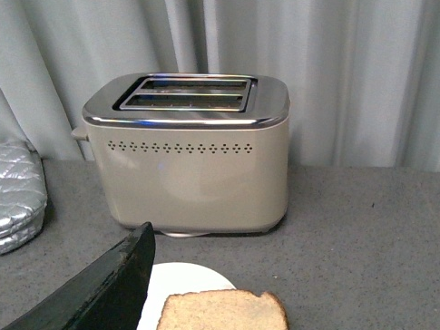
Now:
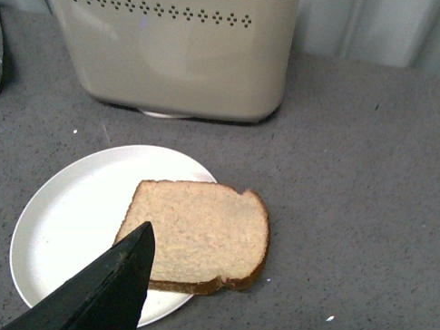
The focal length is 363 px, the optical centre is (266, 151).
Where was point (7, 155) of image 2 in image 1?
[48, 286]
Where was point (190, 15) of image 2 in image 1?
[203, 149]
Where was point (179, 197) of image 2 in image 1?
[203, 306]
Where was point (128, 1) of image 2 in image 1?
[154, 144]
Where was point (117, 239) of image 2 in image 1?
out of view
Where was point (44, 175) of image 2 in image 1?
hidden
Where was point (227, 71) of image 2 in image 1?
[236, 189]
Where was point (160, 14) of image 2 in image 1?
[179, 151]
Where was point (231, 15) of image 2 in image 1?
[236, 145]
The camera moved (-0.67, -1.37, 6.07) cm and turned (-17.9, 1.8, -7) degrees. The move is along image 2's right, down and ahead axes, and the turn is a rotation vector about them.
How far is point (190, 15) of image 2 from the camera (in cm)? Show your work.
Same point in image 1: (203, 149)
Lens distortion: small
With the camera's turn undone = (203, 149) rotated by (17.9, -1.8, 7) degrees = (195, 22)
Parallax in y = 22 - 15 = 7 px, too small to triangulate
Estimated depth: about 33.1 cm
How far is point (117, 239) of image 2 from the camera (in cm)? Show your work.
Same point in image 1: out of view, so can't triangulate
Estimated depth: about 31.6 cm
